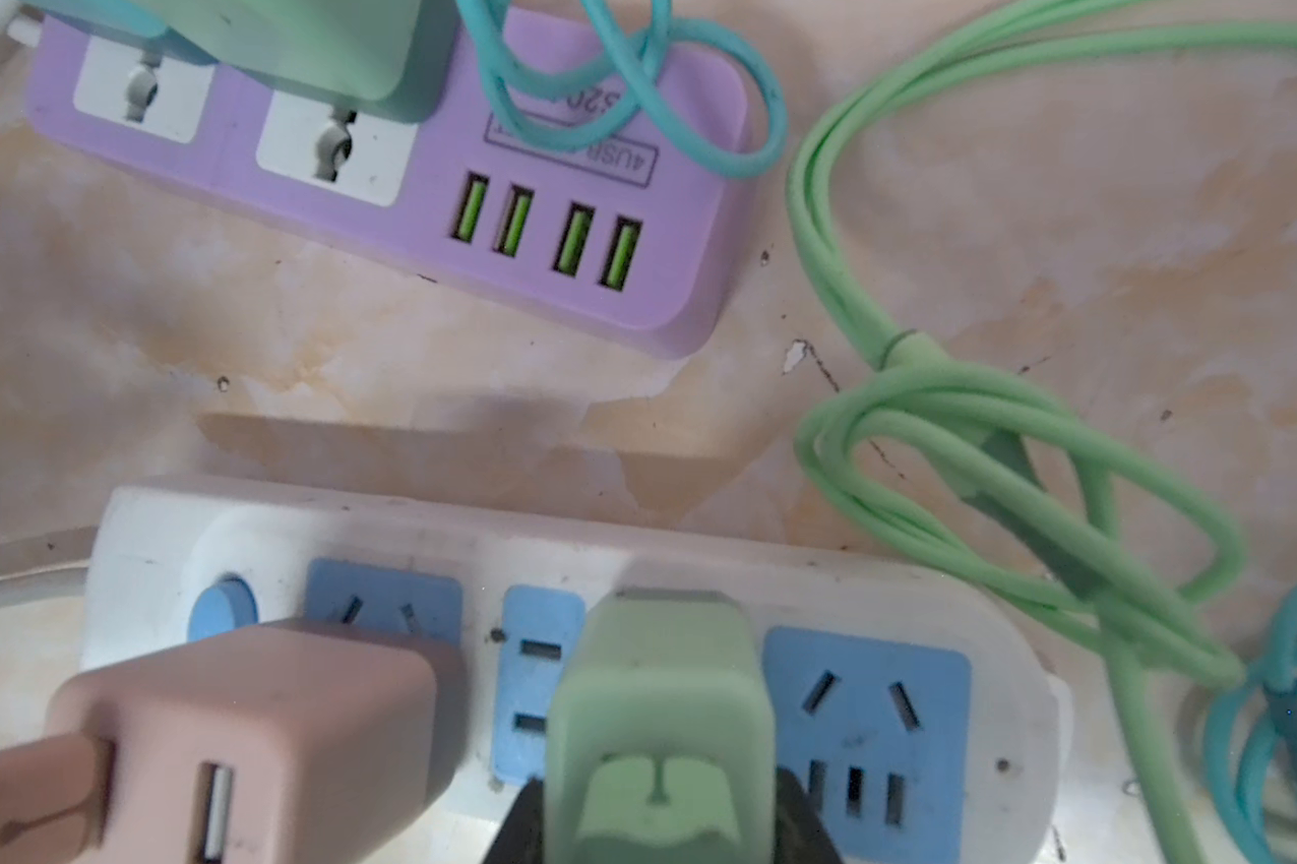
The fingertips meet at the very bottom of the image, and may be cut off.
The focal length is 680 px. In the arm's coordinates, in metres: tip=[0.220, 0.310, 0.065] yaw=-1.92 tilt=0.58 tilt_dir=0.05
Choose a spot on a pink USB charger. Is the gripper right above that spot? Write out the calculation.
Pink USB charger: pixel (259, 768)
Where the gripper would land: (649, 809)
Offset right in the picture ≈ -0.044 m
Offset up in the picture ≈ 0.010 m
Picture right, in the arm's axes = (cos(yaw), sin(yaw)) = (cos(-1.92), sin(-1.92)) = (-0.342, -0.940)
Picture up, in the arm's axes = (-sin(yaw), cos(yaw)) = (0.940, -0.342)
Move = offset right × picture right + offset up × picture up = -0.044 × (-0.342, -0.940) + 0.010 × (0.940, -0.342) = (0.024, 0.038) m
Target = tip + move = (0.220, 0.310) + (0.024, 0.038) = (0.244, 0.348) m
Length of the move = √(0.024² + 0.038²) = 0.045 m
Lined up (within 0.02 m)? 0.045 ≥ 0.02, so no
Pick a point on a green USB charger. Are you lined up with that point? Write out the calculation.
Green USB charger: pixel (661, 705)
Where the gripper would land: (649, 809)
Offset right in the picture ≈ 0.006 m
Offset up in the picture ≈ 0.019 m
Picture right, in the arm's axes = (cos(yaw), sin(yaw)) = (cos(-1.92), sin(-1.92)) = (-0.342, -0.940)
Picture up, in the arm's axes = (-sin(yaw), cos(yaw)) = (0.940, -0.342)
Move = offset right × picture right + offset up × picture up = 0.006 × (-0.342, -0.940) + 0.019 × (0.940, -0.342) = (0.016, -0.012) m
Target = tip + move = (0.220, 0.310) + (0.016, -0.012) = (0.236, 0.298) m
Length of the move = √(0.016² + (-0.012)²) = 0.02000 m
Lined up (within 0.02 m)? 0.02000 ≥ 0.02, so no
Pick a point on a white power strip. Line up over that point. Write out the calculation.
White power strip: pixel (1008, 748)
Where the gripper would land: (649, 809)
Offset right in the picture ≈ 0.052 m
Offset up in the picture ≈ 0.002 m
Picture right, in the arm's axes = (cos(yaw), sin(yaw)) = (cos(-1.92), sin(-1.92)) = (-0.342, -0.940)
Picture up, in the arm's axes = (-sin(yaw), cos(yaw)) = (0.940, -0.342)
Move = offset right × picture right + offset up × picture up = 0.052 × (-0.342, -0.940) + 0.002 × (0.940, -0.342) = (-0.016, -0.050) m
Target = tip + move = (0.220, 0.310) + (-0.016, -0.050) = (0.204, 0.260) m
Length of the move = √((-0.016)² + (-0.050)²) = 0.052 m
Lined up to begin with (within 0.02 m)? 0.052 ≥ 0.02, so no
